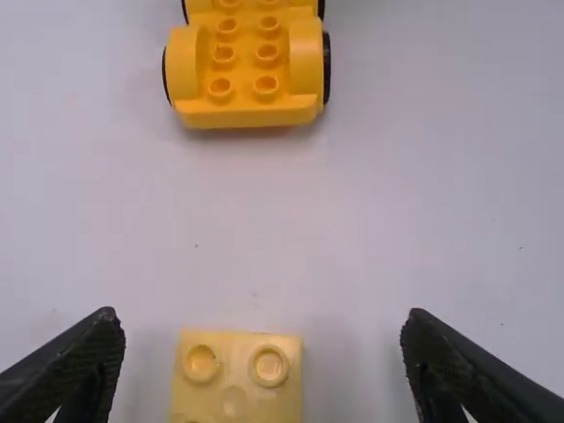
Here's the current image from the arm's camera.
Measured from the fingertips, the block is 0.5 in away.
